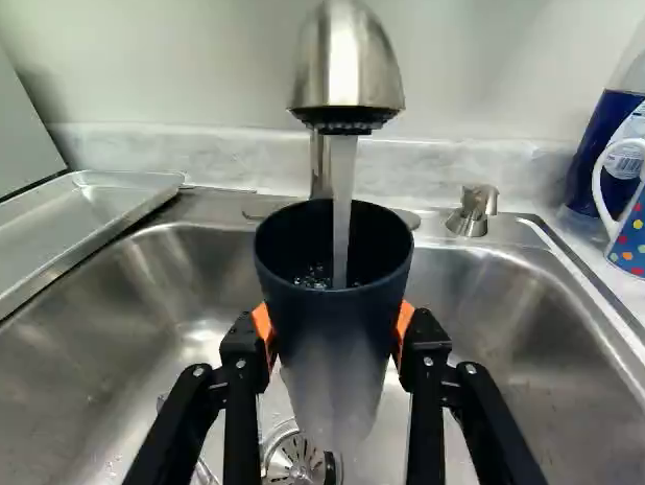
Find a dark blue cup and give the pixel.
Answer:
[339, 355]

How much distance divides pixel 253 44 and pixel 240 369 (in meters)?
0.422

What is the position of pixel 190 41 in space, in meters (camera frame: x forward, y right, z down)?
(0.374, -0.191, -0.290)

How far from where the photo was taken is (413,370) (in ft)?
0.386

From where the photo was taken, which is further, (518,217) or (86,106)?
(86,106)

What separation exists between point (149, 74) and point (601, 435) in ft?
2.290

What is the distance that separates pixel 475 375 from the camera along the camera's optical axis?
109 mm

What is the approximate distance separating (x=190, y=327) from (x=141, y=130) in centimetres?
34.5

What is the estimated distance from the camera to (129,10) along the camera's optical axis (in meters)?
0.365

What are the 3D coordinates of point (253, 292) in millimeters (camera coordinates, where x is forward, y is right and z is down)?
(403, -112, 80)

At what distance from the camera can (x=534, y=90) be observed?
33.3 centimetres

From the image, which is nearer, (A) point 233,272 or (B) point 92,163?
(A) point 233,272

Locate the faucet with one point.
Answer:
[348, 62]

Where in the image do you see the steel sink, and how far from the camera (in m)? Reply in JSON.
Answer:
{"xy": [175, 349], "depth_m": 0.398}

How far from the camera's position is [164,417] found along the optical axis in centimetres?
9.7

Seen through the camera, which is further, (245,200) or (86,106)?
(86,106)

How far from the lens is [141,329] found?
13.81 inches

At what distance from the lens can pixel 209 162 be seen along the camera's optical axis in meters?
0.445

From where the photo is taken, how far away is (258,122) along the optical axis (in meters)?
0.423

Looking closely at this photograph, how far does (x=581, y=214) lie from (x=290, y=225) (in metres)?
0.401

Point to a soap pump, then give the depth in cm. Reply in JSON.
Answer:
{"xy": [473, 210], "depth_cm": 31.2}
